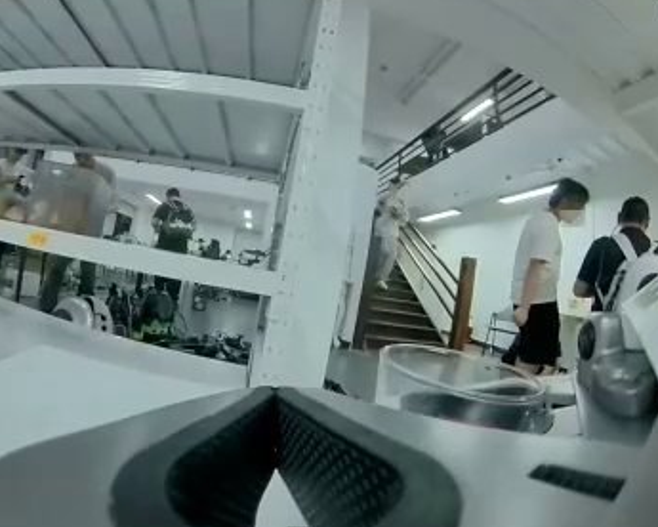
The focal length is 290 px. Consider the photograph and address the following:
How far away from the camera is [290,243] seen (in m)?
0.572

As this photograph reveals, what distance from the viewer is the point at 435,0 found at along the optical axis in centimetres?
130.4

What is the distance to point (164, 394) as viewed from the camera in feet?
0.768

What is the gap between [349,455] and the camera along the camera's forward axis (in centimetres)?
7.4

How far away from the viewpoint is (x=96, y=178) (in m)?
0.770

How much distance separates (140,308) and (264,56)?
1741 millimetres

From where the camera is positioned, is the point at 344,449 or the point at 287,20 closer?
the point at 344,449

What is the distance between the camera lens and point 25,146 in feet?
2.655

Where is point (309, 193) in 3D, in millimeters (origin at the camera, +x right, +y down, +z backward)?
(-37, -144, -584)

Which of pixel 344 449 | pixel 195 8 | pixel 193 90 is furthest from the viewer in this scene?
pixel 195 8

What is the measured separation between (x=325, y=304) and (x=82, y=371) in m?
0.864

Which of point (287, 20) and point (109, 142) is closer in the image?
point (287, 20)

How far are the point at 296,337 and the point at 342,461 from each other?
0.967 meters

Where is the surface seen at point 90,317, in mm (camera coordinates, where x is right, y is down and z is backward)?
(-1058, 264, -1012)

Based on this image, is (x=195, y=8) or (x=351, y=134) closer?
(x=195, y=8)

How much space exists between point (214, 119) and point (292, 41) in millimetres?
458

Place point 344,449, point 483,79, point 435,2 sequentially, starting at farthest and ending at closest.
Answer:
point 483,79 > point 435,2 > point 344,449

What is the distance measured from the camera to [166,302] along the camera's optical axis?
6.424 ft

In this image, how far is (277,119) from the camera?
0.706 m

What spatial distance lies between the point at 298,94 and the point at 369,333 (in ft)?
10.246

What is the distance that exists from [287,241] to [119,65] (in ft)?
4.119

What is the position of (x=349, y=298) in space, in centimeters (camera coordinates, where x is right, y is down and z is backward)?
(23.5, 38.9, -319.7)

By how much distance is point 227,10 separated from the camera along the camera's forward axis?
0.703 metres
